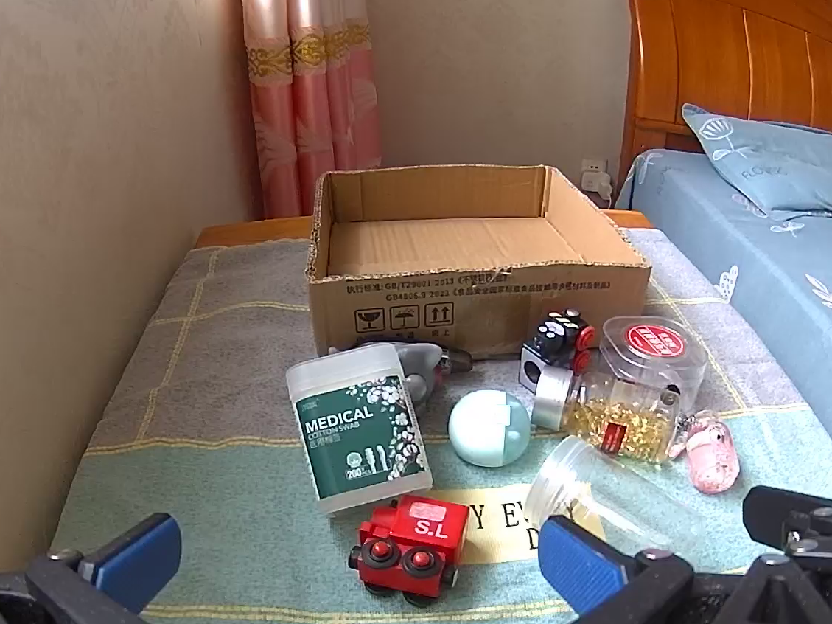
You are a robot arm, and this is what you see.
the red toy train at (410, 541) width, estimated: 5.1 centimeters
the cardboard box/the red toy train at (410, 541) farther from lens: the cardboard box
